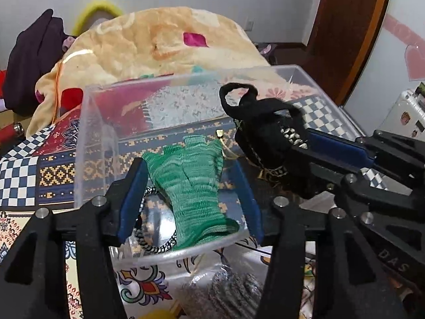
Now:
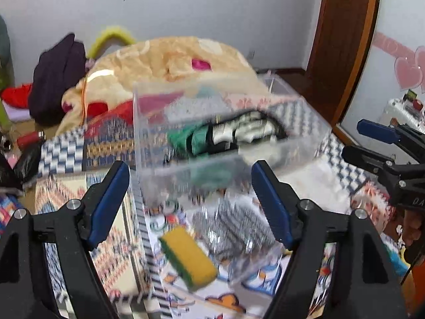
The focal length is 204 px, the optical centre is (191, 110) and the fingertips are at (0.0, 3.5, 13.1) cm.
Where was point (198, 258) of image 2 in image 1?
out of view
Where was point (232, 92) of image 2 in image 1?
[233, 76]
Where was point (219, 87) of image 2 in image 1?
[217, 68]
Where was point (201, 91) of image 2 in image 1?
[193, 76]
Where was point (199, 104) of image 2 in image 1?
[191, 93]
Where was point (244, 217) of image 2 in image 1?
[247, 296]
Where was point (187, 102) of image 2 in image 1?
[175, 91]
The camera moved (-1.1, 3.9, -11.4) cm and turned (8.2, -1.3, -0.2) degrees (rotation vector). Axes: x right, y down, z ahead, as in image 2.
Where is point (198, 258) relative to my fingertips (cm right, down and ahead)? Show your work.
Same point in image 1: out of view, so can't triangulate
Depth by eye ≈ 14.6 cm
Right of the camera ≈ 0.6 cm
Down from the camera ≈ 13.1 cm
Offset = (right, down, depth) - fingertips = (0.6, 13.1, 14.6) - (0.0, 3.5, 13.1) = (0.6, 9.6, 1.5) cm
Between the fingers? no
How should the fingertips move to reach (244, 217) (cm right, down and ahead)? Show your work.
Same point in image 1: (247, 296)
Lens distortion: too large to triangulate
Depth by eye ≈ 19.0 cm
Right of the camera ≈ 5.7 cm
Down from the camera ≈ 11.4 cm
Offset = (right, down, depth) - fingertips = (5.7, 11.4, 19.0) - (0.0, 3.5, 13.1) = (5.7, 7.9, 5.9) cm
Between the fingers? no
